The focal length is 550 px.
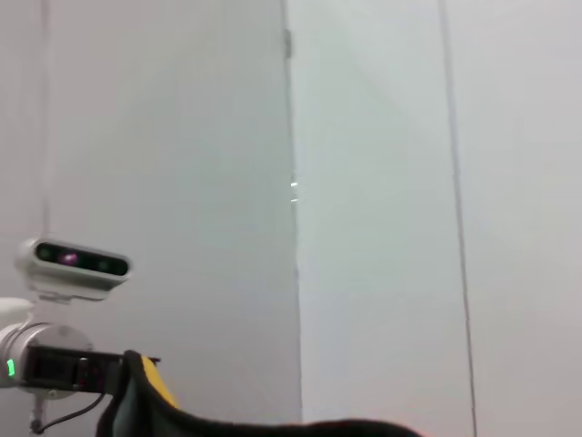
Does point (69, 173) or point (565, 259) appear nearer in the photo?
point (565, 259)

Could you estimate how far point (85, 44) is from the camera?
782 millimetres

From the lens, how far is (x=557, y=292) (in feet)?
1.730

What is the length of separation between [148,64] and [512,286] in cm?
59.5

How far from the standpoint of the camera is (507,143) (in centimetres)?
59.5

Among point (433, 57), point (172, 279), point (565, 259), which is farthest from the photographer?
point (172, 279)

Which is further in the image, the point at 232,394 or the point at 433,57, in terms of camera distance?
the point at 232,394

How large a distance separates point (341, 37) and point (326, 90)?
0.270 feet

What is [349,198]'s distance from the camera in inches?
32.86

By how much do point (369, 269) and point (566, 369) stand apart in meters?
0.318

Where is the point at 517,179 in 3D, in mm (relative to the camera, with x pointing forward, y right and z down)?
(581, 231, -42)

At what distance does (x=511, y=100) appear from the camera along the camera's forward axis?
1.954 ft

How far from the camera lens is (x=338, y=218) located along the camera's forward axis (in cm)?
85.9

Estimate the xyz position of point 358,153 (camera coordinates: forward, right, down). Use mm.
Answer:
(818, 91, -99)

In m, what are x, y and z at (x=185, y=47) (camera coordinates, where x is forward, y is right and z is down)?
(0.862, -0.173, -0.268)

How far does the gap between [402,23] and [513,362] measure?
1.477 ft

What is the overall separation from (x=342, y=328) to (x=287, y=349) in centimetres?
13.5

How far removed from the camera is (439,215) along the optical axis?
2.214ft

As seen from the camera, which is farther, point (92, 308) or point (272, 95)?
point (272, 95)

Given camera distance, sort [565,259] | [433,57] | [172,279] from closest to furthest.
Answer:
1. [565,259]
2. [433,57]
3. [172,279]

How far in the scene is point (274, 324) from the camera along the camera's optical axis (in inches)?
36.25

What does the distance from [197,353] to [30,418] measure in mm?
238

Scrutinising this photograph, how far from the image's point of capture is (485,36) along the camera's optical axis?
63.2 centimetres
